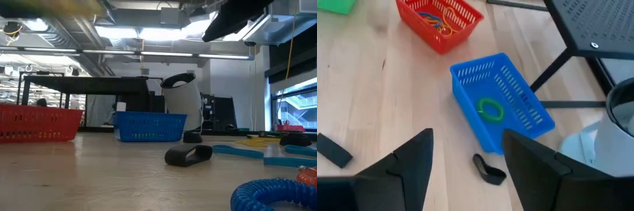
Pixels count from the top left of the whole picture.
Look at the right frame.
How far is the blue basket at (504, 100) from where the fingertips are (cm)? 26.5
